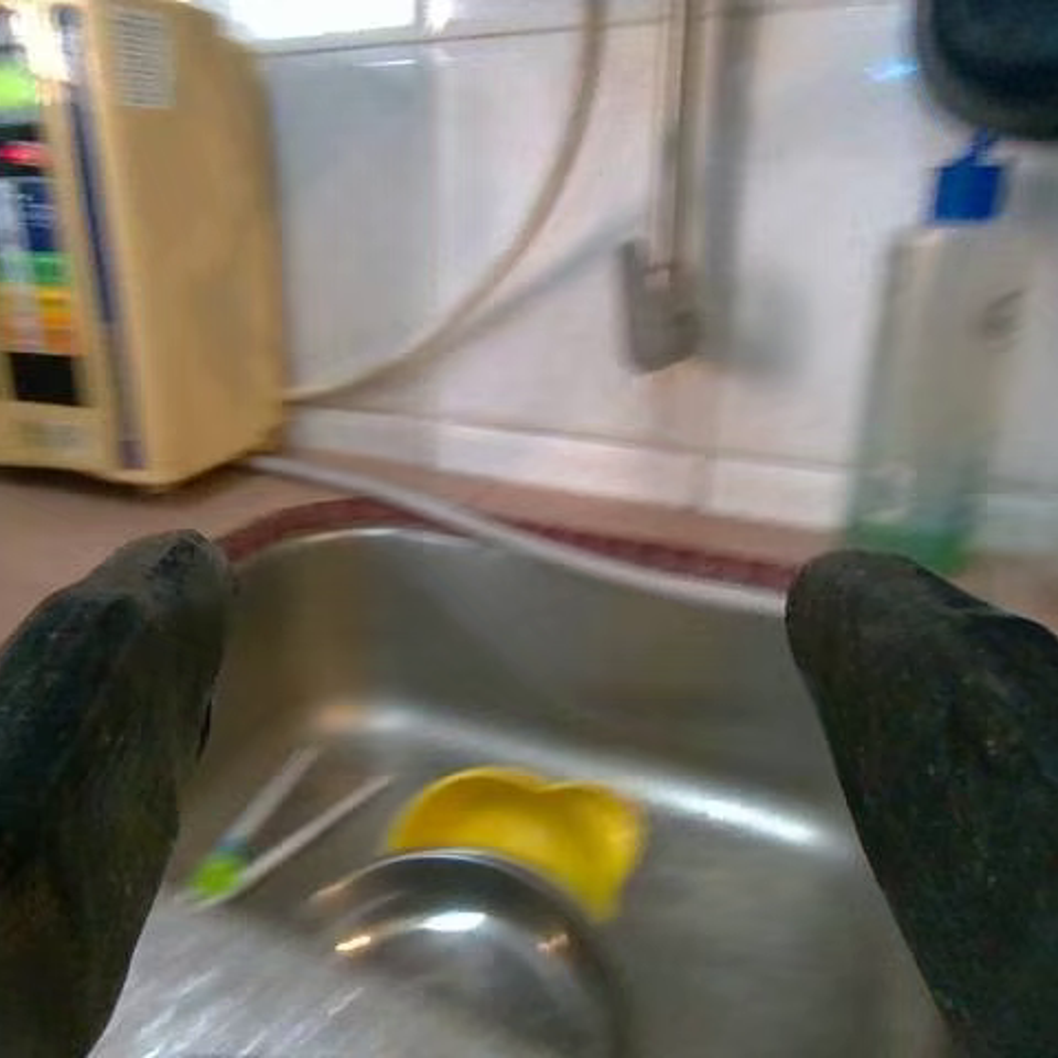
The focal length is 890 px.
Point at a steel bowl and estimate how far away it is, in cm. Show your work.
Position in the image: (459, 924)
Edge pixels: (350, 875), (619, 998)
Size in pixels = √((619 - 350)² + (998 - 875)²) = 296 px
Physical size ≈ 13.0 cm
Depth = focal length × physical size / size in pixels = 890 × 13.0 / 296 = 39.1 cm
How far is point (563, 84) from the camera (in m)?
0.506
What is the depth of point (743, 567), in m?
0.472
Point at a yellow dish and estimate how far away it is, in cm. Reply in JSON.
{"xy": [571, 832], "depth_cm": 42.9}
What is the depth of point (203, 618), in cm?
9.0
